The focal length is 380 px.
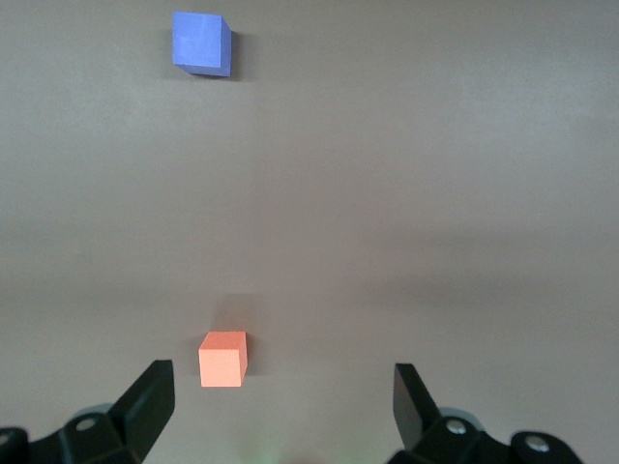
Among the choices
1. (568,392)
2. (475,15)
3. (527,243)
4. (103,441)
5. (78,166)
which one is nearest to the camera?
(103,441)

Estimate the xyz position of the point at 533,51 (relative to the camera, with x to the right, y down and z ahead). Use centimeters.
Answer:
(31.2, -25.6, 52.1)

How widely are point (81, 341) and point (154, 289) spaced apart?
0.517 ft

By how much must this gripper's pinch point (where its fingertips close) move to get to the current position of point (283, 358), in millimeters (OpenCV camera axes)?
(-36, 148, 459)

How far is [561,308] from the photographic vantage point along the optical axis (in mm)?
609

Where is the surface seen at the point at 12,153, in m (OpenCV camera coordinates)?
(-0.437, -0.117, 0.541)

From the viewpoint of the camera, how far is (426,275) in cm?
59.3

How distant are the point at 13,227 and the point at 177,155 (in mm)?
281

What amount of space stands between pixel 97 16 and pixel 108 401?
0.60 metres

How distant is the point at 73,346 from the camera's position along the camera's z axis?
0.61m

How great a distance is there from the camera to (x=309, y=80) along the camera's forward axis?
1.725 feet

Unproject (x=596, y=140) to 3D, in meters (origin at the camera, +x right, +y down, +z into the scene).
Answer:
(0.422, -0.138, 0.550)

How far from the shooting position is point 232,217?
568 millimetres

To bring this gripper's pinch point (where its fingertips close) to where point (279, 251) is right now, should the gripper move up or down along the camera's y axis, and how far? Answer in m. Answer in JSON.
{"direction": "up", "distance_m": 0.031}

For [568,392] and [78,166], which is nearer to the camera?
[78,166]

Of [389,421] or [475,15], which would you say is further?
[389,421]

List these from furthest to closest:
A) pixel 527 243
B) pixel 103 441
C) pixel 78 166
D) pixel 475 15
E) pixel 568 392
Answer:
pixel 568 392
pixel 527 243
pixel 78 166
pixel 475 15
pixel 103 441

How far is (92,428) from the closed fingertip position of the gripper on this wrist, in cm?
7.9

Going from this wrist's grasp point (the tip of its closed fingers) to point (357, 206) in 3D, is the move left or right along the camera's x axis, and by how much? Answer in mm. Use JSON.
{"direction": "right", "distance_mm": 79}

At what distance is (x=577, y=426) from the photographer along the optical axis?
661 millimetres

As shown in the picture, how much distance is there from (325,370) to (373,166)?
34.5 cm

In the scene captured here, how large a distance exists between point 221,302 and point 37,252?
293 mm

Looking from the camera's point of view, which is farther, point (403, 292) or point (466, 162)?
point (403, 292)

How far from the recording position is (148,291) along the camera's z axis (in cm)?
59.2

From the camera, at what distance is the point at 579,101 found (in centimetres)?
53.7

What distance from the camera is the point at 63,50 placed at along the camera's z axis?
512mm

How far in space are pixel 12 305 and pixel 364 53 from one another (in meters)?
0.67
